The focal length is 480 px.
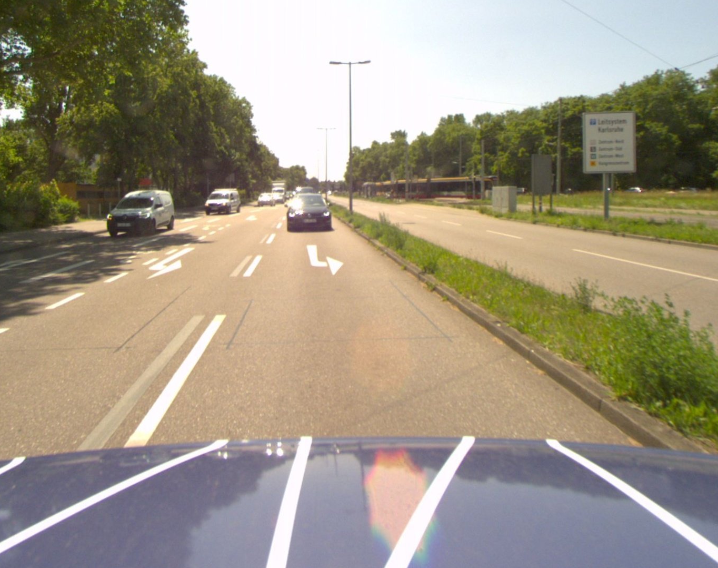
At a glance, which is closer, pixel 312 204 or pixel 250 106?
pixel 312 204

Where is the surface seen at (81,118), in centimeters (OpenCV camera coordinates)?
(-2127, -1241, 3294)

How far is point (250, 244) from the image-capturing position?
15.1 metres

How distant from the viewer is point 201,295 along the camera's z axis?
7917 mm

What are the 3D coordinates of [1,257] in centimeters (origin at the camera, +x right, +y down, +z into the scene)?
(-1017, -67, 1263)

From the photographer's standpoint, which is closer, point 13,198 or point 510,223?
point 13,198

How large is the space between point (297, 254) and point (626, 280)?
7.25m

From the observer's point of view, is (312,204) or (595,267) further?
(312,204)

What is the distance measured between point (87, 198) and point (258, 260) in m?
28.2

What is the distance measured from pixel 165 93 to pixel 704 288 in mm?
33727

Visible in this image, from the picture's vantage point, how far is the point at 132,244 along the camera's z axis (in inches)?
616

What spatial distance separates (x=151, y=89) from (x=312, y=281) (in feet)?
124

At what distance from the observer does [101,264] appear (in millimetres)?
11509

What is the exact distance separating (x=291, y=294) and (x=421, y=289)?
2.11 meters

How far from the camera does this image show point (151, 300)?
7550 mm

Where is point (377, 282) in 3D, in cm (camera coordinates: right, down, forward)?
(28, -7, 898)

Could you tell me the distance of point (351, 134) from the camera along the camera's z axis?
85.4 ft

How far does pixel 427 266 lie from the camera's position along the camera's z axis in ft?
29.2

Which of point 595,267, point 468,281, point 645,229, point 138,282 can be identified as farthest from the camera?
point 645,229

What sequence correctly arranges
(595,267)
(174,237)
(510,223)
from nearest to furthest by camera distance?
(595,267) → (174,237) → (510,223)

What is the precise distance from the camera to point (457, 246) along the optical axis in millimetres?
14376

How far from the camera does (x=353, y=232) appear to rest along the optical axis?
17964 mm

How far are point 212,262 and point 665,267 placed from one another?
10.0 m
